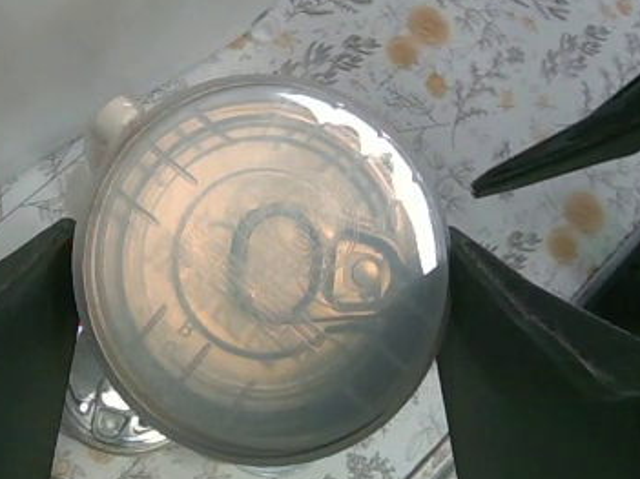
(1) Would a 2 inches slot accommodate the tall pale-lidded canister at (263,266) widthwise? Return JSON.
Solution: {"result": false}
(2) What's the distance to the tall pale-lidded canister at (263,266) from the camera position (inches)? Return JSON.
Solution: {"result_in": 5}
